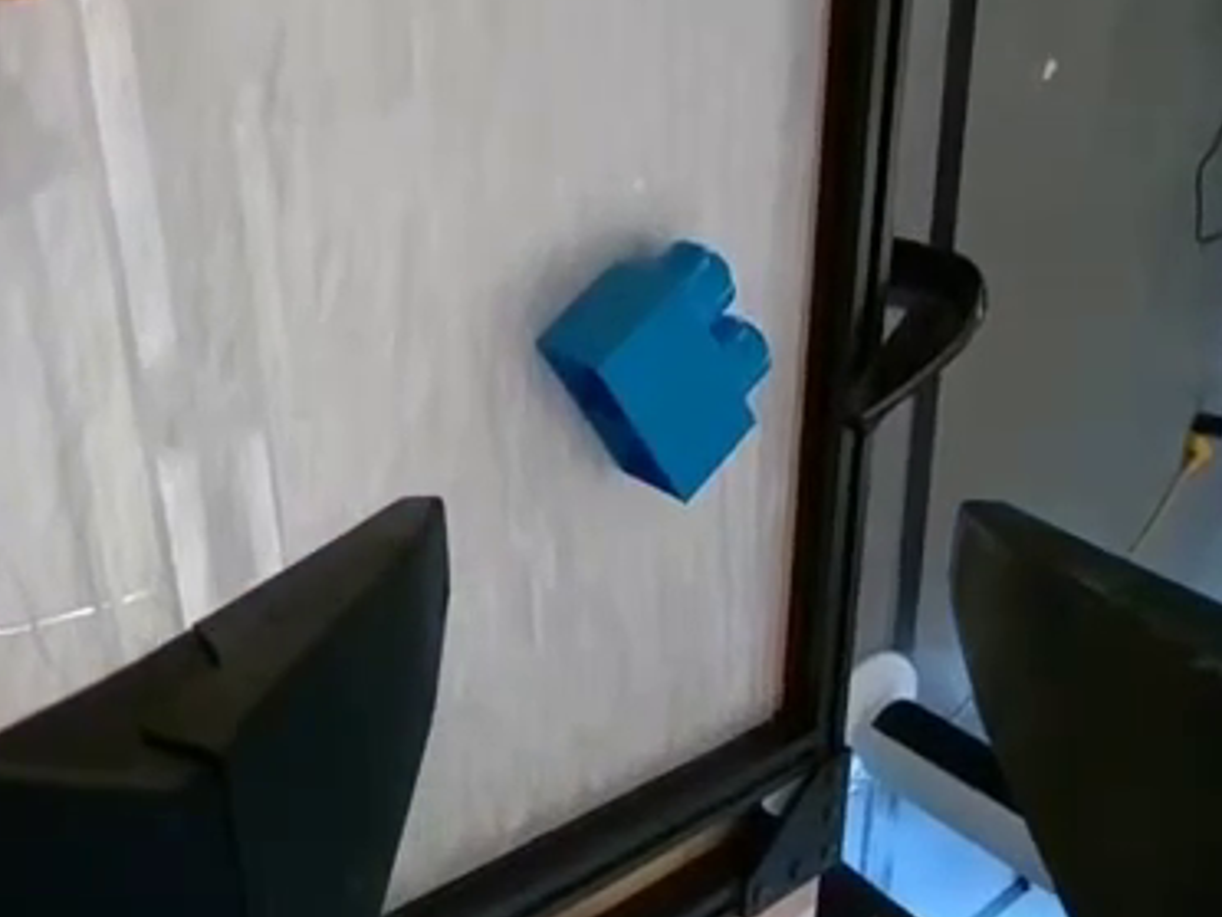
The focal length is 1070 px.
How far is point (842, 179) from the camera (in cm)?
38.3
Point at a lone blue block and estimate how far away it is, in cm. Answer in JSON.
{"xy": [661, 373], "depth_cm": 32.0}
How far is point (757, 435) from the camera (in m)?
0.399
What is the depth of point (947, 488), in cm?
210.9
